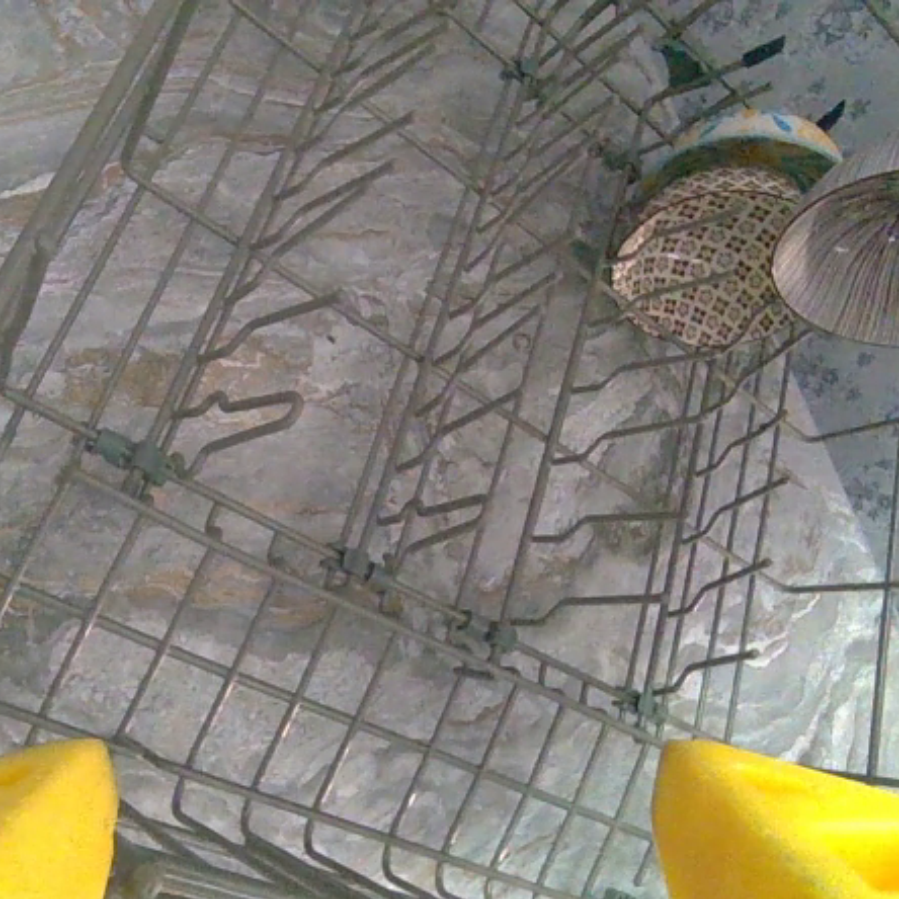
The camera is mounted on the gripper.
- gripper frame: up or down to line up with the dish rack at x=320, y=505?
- Down
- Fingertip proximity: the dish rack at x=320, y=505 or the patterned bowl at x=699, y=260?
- The dish rack
